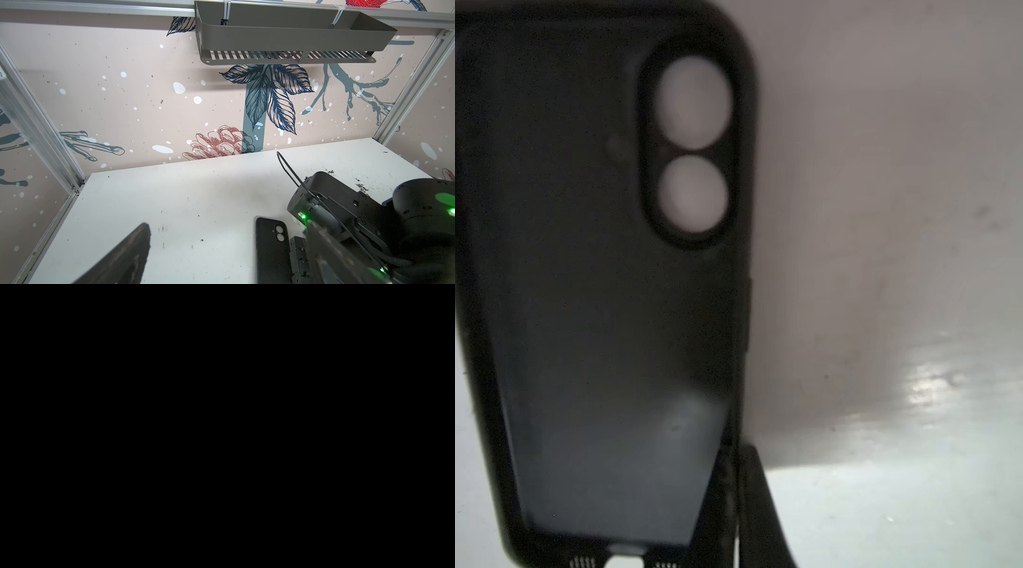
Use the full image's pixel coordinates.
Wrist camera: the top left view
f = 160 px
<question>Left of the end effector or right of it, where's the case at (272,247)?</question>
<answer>Right.</answer>
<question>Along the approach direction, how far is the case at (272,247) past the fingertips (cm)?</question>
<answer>Roughly 15.0 cm.</answer>
